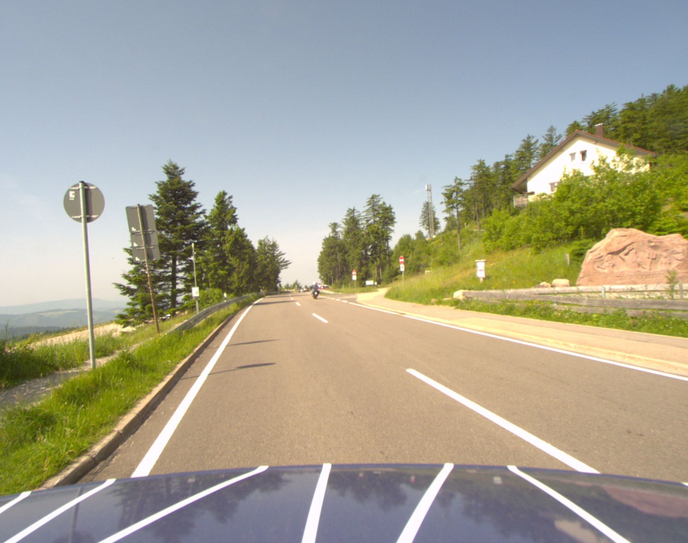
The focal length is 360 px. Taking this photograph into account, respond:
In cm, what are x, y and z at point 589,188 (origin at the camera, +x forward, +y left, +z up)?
(2083, -1347, 453)

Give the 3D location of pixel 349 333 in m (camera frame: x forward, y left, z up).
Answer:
(11.29, -0.12, -1.97)

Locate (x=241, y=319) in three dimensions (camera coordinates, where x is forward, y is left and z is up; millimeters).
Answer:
(17562, 5140, -2401)

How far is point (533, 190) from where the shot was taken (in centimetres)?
4055

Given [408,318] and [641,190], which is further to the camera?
[641,190]

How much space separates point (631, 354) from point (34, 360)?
39.3 ft

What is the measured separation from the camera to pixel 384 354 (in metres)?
8.06

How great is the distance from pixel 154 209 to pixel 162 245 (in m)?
3.54

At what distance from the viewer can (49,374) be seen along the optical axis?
738 cm

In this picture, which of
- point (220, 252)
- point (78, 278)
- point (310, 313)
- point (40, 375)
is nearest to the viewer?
point (78, 278)

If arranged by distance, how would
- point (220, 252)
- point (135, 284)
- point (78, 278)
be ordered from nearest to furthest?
1. point (78, 278)
2. point (135, 284)
3. point (220, 252)

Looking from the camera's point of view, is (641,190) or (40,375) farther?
(641,190)

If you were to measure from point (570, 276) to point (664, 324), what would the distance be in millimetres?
9323

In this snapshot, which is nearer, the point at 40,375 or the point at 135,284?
the point at 40,375

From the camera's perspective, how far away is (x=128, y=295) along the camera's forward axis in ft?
80.7

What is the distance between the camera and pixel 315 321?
1498 cm

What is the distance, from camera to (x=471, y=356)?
7.61 m

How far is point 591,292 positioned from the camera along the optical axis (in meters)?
12.5

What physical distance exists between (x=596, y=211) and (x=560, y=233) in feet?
6.60

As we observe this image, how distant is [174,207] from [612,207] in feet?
86.6

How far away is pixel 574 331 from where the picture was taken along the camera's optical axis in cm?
949

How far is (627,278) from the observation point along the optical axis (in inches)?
576

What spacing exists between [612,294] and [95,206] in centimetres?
1419
